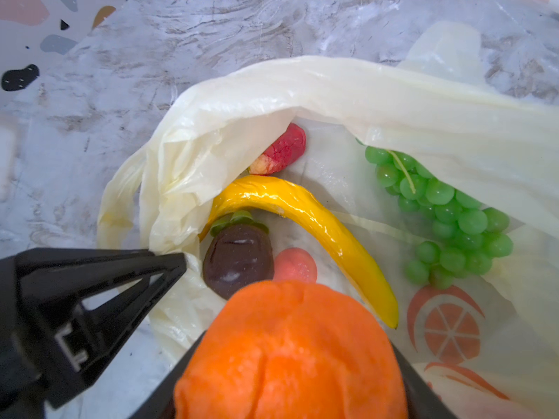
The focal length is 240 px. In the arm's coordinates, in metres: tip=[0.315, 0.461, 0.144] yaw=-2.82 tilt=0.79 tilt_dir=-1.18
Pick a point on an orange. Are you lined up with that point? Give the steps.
Orange: at (294, 355)
Going straight down, the gripper lands at: (294, 342)
Gap right in the image ≈ 0.003 m
Gap up in the image ≈ 0.004 m
Image right, in the arm's axes = (cos(yaw), sin(yaw)) = (cos(-2.82), sin(-2.82)) = (-0.949, -0.316)
Image up, in the arm's axes = (-sin(yaw), cos(yaw)) = (0.316, -0.949)
Move = gap right × image right + gap up × image up = 0.003 × (-0.949, -0.316) + 0.004 × (0.316, -0.949) = (-0.002, -0.005) m
Goal = tip + move = (0.315, 0.461) + (-0.002, -0.005) = (0.313, 0.456) m
Length of the move = √((-0.002)² + (-0.005)²) = 0.005 m
Lined up (within 0.02 m)? 0.005 < 0.02, so yes
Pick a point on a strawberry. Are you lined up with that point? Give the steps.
Strawberry: at (282, 153)
Going straight down, the gripper lands at: (294, 342)
Gap right in the image ≈ -0.017 m
Gap up in the image ≈ 0.130 m
Image right, in the arm's axes = (cos(yaw), sin(yaw)) = (cos(-2.82), sin(-2.82)) = (-0.949, -0.316)
Image up, in the arm's axes = (-sin(yaw), cos(yaw)) = (0.316, -0.949)
Move = gap right × image right + gap up × image up = -0.017 × (-0.949, -0.316) + 0.130 × (0.316, -0.949) = (0.057, -0.118) m
Goal = tip + move = (0.315, 0.461) + (0.057, -0.118) = (0.372, 0.343) m
Length of the move = √(0.057² + (-0.118)²) = 0.131 m
Lined up (within 0.02 m)? 0.131 ≥ 0.02, so no
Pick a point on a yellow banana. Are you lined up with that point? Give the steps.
Yellow banana: at (273, 194)
Going straight down, the gripper lands at: (294, 342)
Gap right in the image ≈ -0.024 m
Gap up in the image ≈ 0.093 m
Image right, in the arm's axes = (cos(yaw), sin(yaw)) = (cos(-2.82), sin(-2.82)) = (-0.949, -0.316)
Image up, in the arm's axes = (-sin(yaw), cos(yaw)) = (0.316, -0.949)
Move = gap right × image right + gap up × image up = -0.024 × (-0.949, -0.316) + 0.093 × (0.316, -0.949) = (0.052, -0.081) m
Goal = tip + move = (0.315, 0.461) + (0.052, -0.081) = (0.367, 0.380) m
Length of the move = √(0.052² + (-0.081)²) = 0.096 m
Lined up (within 0.02 m)? 0.096 ≥ 0.02, so no
